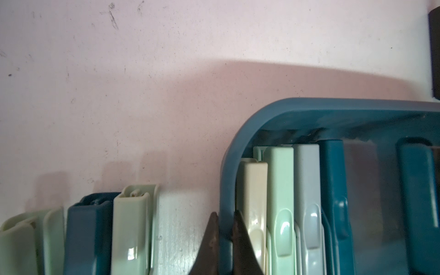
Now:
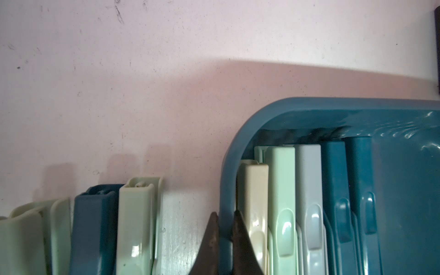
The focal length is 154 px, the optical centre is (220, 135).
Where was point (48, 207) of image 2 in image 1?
[41, 217]
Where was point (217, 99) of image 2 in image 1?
[213, 104]
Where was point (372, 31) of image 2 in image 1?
[367, 35]
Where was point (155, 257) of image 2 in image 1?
[151, 266]
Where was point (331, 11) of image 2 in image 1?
[326, 15]
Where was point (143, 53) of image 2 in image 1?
[138, 59]
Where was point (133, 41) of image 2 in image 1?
[127, 47]
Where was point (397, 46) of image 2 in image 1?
[392, 50]
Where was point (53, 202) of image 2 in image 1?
[46, 213]
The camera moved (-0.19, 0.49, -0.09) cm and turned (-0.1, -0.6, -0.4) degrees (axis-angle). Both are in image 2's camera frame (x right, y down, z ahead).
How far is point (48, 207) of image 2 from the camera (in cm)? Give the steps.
Same point in image 1: (41, 217)
Lens distortion: small, but non-square pixels can throw off triangulation
Depth ~ 10.9 cm
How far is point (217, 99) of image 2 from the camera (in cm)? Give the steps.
Same point in image 1: (213, 104)
Lens distortion: small
Without the rotation = (213, 104) rotated by (0.1, 0.6, 0.4) degrees = (215, 104)
Parallax in y = 104 - 99 = 5 px, too small to triangulate
Depth ~ 15.3 cm
